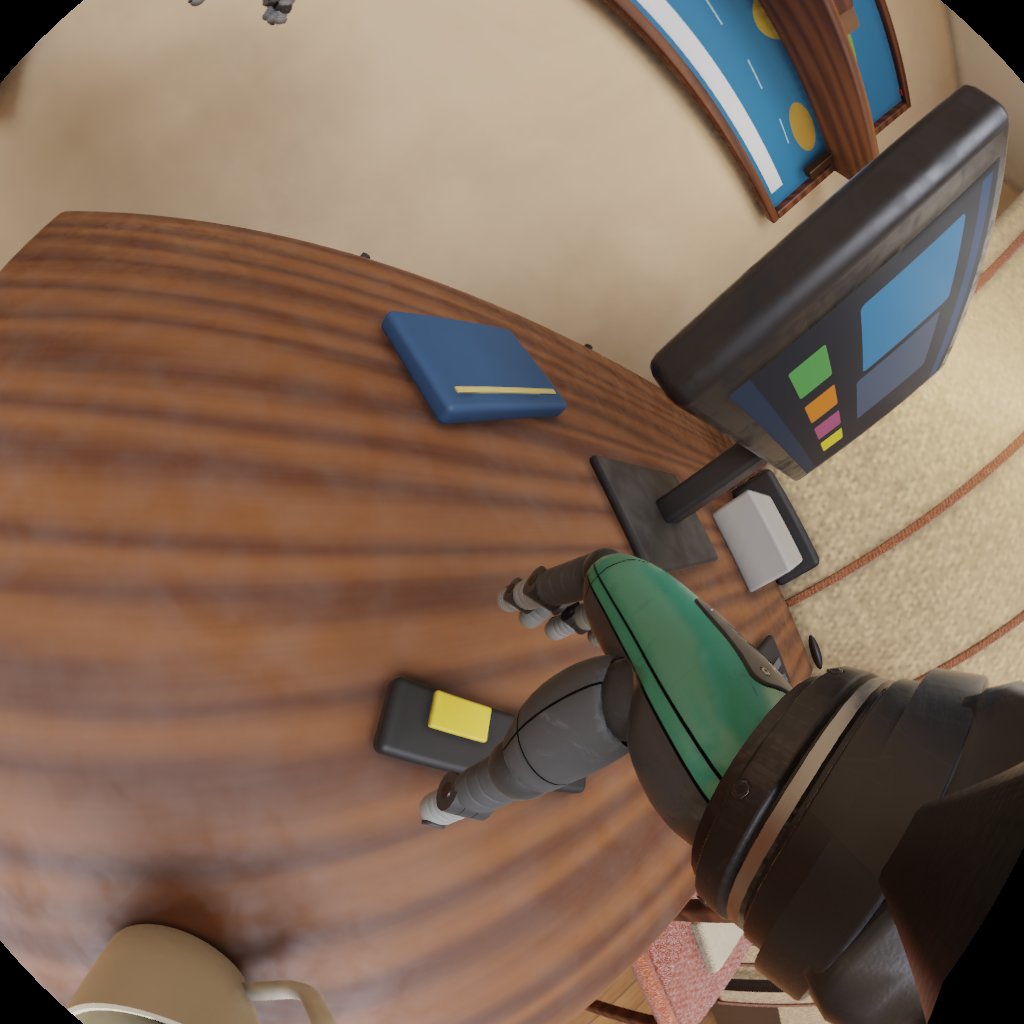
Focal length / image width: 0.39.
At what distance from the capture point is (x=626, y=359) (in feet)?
4.326

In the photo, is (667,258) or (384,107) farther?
(667,258)

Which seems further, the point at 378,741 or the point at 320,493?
the point at 320,493

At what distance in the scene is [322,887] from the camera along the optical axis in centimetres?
12.9

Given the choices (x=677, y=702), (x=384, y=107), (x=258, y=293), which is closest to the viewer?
(x=677, y=702)

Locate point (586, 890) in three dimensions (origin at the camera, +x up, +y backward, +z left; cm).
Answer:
(-28.5, -20.4, -5.6)

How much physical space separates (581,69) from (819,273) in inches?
29.31

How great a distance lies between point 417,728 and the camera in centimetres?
20.4

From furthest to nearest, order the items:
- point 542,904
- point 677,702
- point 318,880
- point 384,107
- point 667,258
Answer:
point 667,258 → point 384,107 → point 542,904 → point 318,880 → point 677,702

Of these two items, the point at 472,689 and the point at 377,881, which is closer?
the point at 377,881

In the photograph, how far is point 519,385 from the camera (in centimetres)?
47.3

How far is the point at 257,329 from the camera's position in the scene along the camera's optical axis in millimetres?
301

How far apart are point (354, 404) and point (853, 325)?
1.417ft

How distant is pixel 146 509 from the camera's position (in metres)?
0.176

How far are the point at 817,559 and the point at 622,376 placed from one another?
25.69 inches

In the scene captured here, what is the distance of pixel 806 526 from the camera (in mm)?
815

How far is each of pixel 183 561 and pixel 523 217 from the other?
2.996 feet

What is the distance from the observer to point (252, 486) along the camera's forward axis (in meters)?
0.235

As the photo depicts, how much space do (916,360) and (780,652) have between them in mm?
596

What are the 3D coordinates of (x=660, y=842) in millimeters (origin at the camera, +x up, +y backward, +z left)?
(-303, -264, -136)

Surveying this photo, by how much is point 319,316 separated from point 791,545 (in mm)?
938

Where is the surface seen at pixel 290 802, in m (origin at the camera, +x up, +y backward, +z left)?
(-0.154, -0.151, 0.117)

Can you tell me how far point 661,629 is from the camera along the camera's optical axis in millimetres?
90
